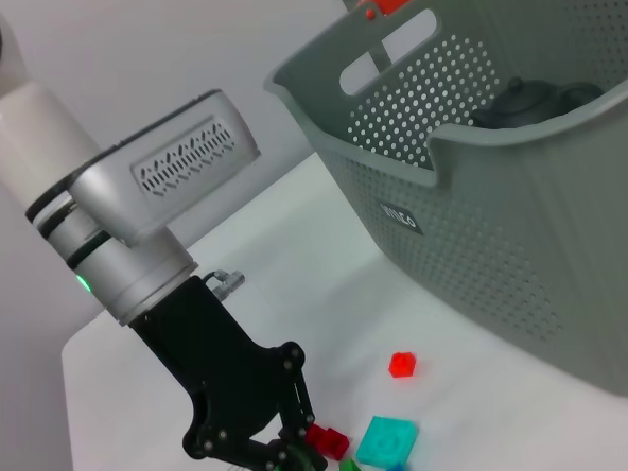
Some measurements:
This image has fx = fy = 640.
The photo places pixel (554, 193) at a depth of 273 mm.
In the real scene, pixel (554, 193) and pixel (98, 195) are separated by 215 mm, point to point.
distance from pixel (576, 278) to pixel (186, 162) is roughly 203 mm
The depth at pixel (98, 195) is 323 mm.
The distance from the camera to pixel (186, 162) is 339 mm.
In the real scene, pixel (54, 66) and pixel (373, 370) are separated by 523 mm, point to point.
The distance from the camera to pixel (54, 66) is 752 mm.
